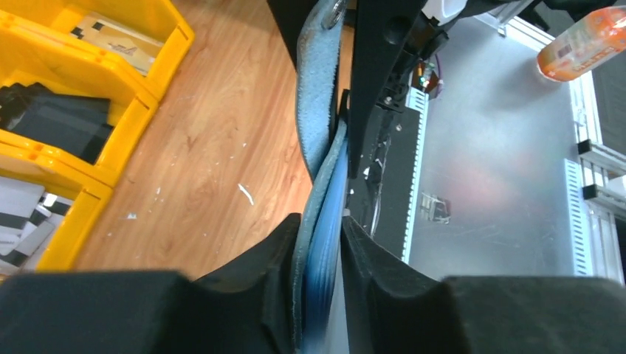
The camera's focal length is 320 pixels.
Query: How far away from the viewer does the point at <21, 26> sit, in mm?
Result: Approximately 324 millimeters.
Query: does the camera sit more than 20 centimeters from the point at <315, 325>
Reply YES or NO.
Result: NO.
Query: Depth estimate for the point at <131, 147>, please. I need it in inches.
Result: Approximately 14.4 inches.
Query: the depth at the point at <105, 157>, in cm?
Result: Approximately 33.9 centimeters.
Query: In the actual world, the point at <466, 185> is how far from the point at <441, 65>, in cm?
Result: Approximately 25.4 centimeters.
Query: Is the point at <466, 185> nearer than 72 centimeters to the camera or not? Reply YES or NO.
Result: YES.
